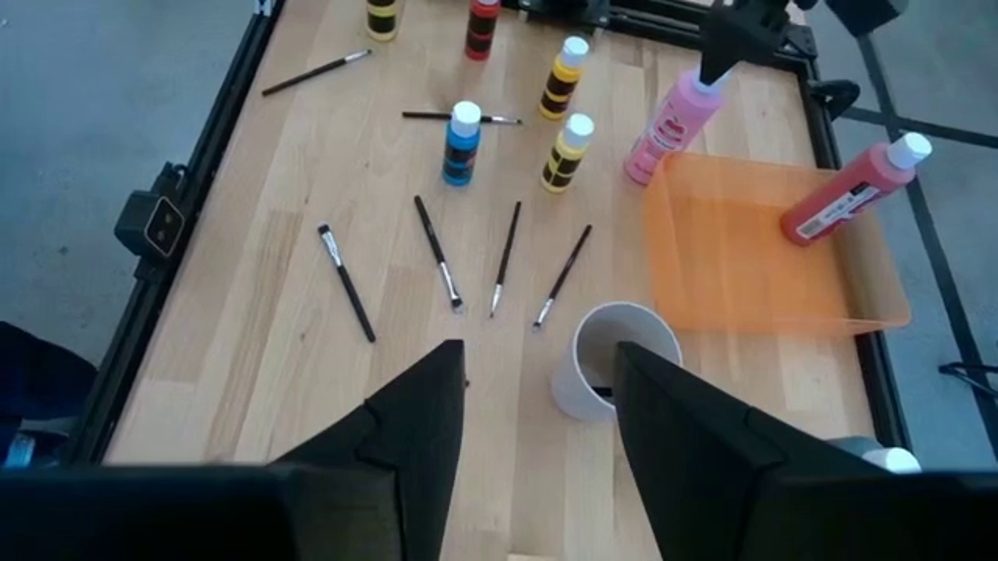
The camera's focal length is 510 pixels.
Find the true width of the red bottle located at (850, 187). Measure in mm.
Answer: I'd put it at 46 mm.
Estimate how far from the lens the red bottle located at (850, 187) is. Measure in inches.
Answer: 20.4 in.
